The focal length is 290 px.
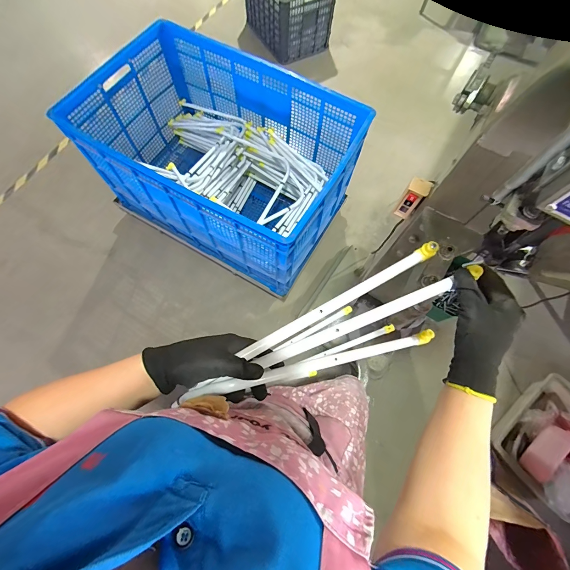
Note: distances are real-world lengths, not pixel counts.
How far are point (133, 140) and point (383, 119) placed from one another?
1.58 m

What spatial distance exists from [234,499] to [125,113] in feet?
5.19

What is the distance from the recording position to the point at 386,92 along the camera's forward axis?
1.97 meters

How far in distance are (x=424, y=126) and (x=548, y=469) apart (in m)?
1.86

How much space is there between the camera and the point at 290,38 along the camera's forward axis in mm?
1918

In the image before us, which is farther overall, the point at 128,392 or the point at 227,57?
the point at 227,57

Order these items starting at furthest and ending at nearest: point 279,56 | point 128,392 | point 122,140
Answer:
1. point 279,56
2. point 122,140
3. point 128,392

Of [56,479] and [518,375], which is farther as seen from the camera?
[518,375]

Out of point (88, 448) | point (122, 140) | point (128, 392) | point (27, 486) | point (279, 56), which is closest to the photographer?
point (27, 486)

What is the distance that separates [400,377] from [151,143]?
1754mm

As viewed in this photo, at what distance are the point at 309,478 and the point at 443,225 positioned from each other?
23.82 inches

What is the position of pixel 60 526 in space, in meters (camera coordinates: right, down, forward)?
(-0.121, 0.130, 0.156)

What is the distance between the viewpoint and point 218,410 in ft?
0.94

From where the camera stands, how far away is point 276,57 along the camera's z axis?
81.48 inches

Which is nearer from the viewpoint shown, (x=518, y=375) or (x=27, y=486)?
(x=27, y=486)

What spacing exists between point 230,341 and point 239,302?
3.552 feet

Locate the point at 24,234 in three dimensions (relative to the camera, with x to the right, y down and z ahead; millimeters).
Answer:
(-1489, -287, 1646)

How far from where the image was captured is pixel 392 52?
1890 millimetres

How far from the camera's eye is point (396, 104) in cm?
192.5

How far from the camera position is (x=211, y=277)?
1.51 m

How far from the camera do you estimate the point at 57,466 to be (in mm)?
191

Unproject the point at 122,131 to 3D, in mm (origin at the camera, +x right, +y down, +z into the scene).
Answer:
(-751, -711, 1329)

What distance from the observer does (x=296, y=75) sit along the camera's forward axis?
1183 mm
